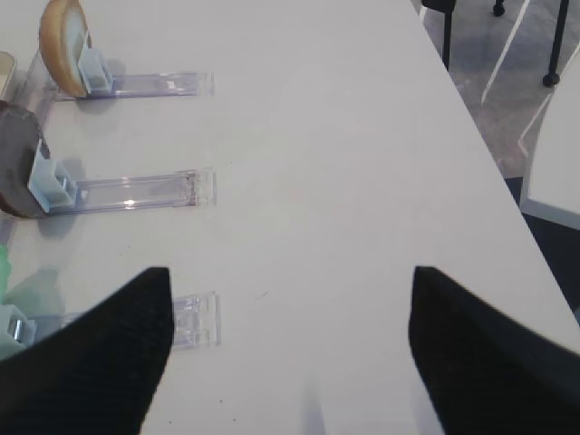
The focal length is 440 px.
need distance point (345,297) to the patty @ (18,159)
Roughly is fine. Reply in plain English. Answer: I get 0.27m.
For this image, determine the depth of the patty @ (18,159). Roughly is fine. Reply in plain English. Answer: Estimated at 0.33m.
Can you see whether point (556,212) or point (492,374) is farther from the camera? Reply in plain English. Answer: Point (556,212) is further away.
does point (290,151) sit further than 0.2m away from the lens
Write 1 for yes and 0 for no. Answer: 1
